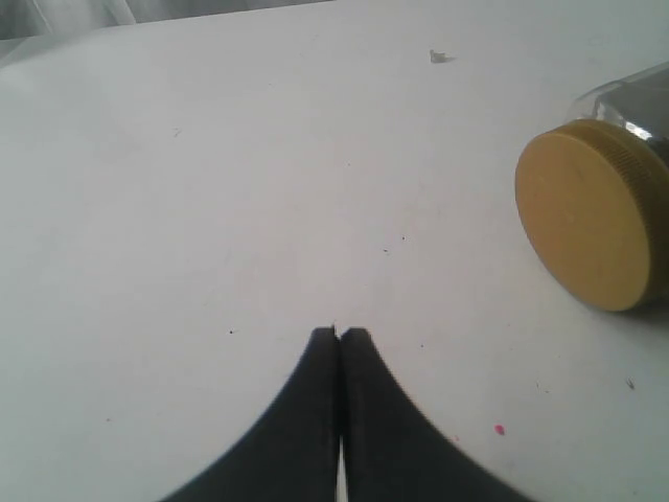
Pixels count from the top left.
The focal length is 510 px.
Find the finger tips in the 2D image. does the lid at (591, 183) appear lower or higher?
The lid at (591, 183) is higher in the 2D image.

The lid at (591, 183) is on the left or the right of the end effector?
Right!

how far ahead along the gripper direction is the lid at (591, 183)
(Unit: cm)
About 11.7 centimetres along the axis.

